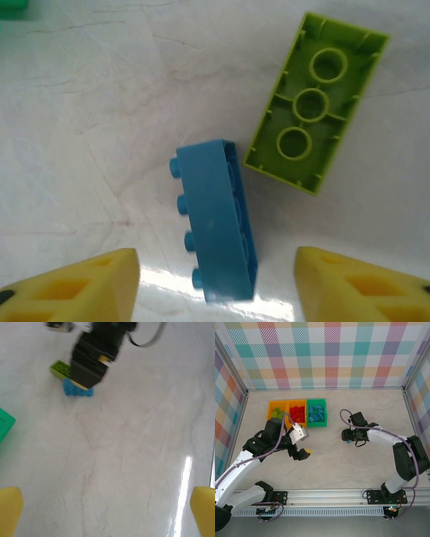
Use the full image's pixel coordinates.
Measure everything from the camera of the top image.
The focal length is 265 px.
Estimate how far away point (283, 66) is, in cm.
10.0
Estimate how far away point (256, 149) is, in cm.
11.0
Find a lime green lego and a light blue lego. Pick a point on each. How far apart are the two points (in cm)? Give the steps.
Lime green lego: pixel (316, 100), depth ≈ 10.4 cm
Light blue lego: pixel (216, 221), depth ≈ 10.1 cm
Difference in the image plane ≈ 6.2 cm
Depth difference = 10.4 - 10.1 = 0.3 cm
Distance = √(difference in the image plane² + depth difference²) = √(6.2² + 0.3²) = 6.2 cm
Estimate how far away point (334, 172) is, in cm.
12.0
